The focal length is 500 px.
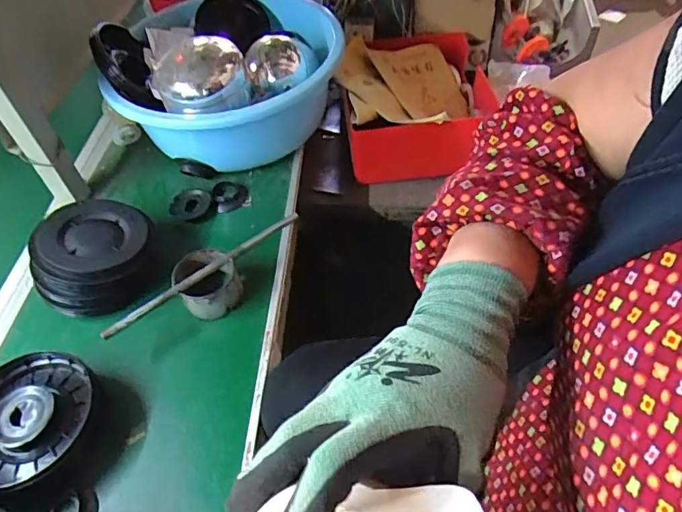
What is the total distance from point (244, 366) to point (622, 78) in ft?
1.559

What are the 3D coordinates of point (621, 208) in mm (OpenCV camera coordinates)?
(164, -28, 291)

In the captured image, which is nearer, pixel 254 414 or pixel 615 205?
pixel 615 205

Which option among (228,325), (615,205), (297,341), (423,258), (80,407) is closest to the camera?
(615,205)

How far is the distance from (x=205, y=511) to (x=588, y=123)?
475 mm

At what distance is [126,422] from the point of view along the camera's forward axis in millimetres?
556

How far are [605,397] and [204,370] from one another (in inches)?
17.54

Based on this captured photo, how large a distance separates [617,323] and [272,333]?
0.417 metres

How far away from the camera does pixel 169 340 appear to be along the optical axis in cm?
61.0

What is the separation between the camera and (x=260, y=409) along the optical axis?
1.771 ft

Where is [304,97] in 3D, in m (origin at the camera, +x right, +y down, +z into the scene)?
(-0.052, -0.225, 0.705)

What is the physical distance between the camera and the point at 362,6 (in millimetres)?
1185

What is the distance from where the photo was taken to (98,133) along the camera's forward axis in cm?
95.8

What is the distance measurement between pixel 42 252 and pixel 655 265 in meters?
0.618

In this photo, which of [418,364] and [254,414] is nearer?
[418,364]

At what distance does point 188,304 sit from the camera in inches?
24.32

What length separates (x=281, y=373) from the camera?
55.5cm

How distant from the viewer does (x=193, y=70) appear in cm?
71.3

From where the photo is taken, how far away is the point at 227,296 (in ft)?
2.033

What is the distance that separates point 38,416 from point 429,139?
75.0cm

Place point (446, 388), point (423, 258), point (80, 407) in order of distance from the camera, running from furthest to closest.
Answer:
point (80, 407), point (423, 258), point (446, 388)

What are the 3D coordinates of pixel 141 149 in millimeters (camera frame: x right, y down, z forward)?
(-366, -195, 912)

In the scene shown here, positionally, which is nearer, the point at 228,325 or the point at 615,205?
the point at 615,205
